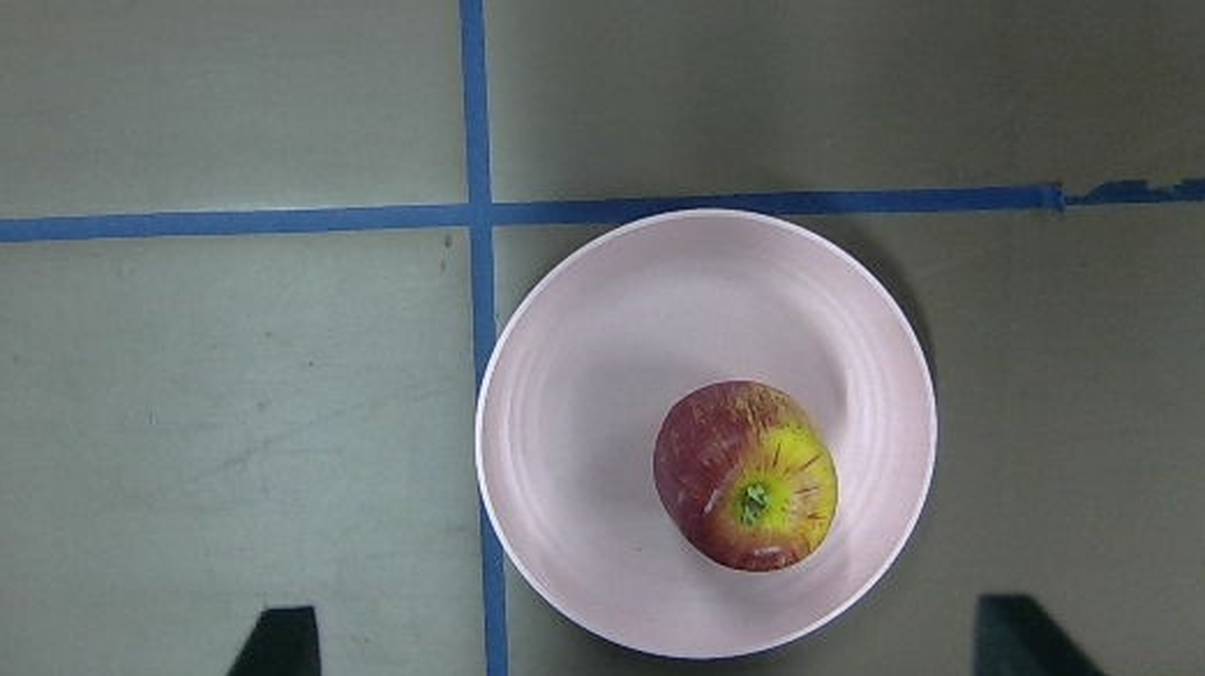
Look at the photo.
Q: which is bigger, the bowl at (679, 303) or the apple, in real life?
A: the bowl
Q: how far and which way, in camera directions (left/right, up/down, forward/back), is the apple at (742, 460) from the bowl at (679, 303)? [inches]
A: 0.7 in right; 2.2 in down; 2.3 in back
